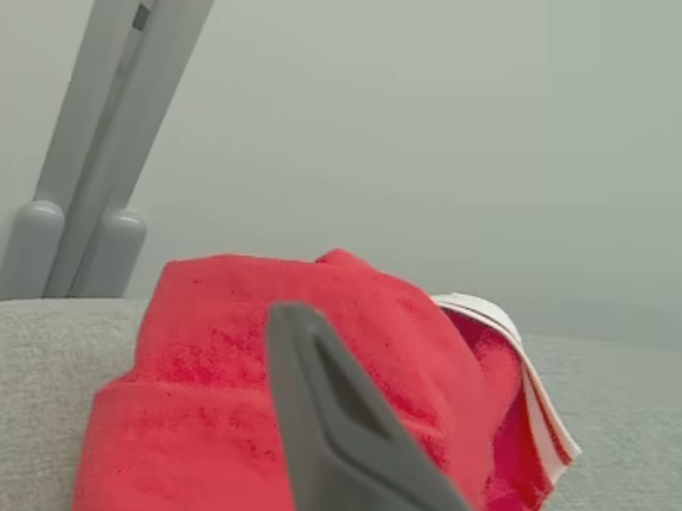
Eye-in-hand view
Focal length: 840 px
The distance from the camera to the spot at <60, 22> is 53.3 cm.
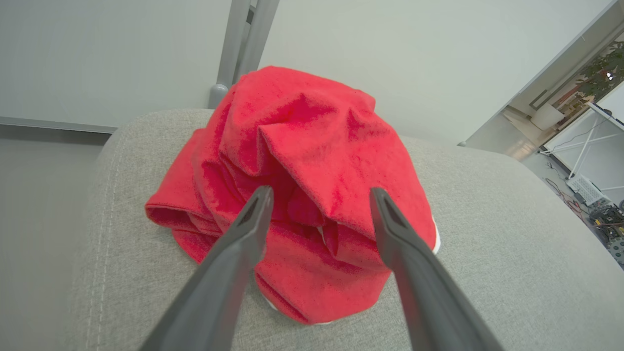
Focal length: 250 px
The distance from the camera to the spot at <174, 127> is 26.9 cm.
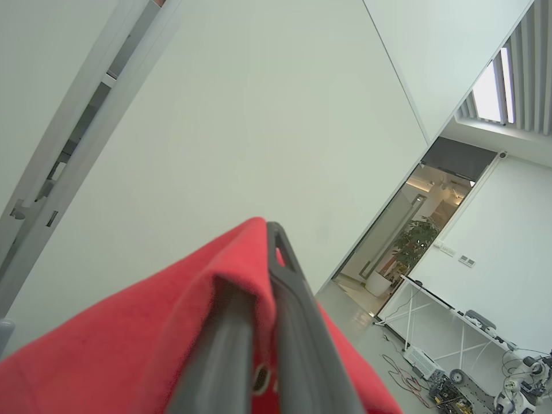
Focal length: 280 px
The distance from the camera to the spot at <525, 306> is 246.1 cm.
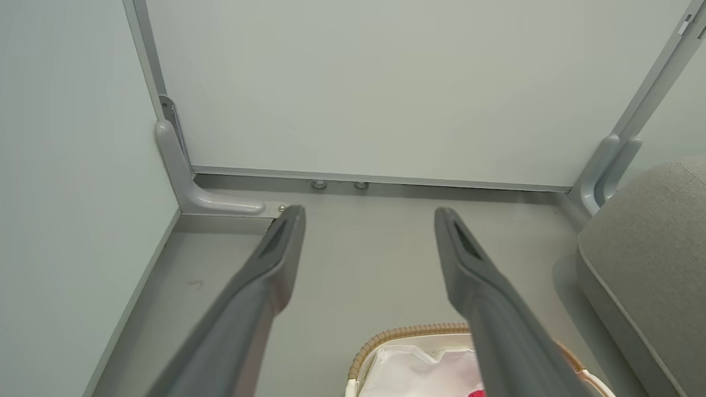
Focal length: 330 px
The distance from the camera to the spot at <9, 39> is 24.9 cm.
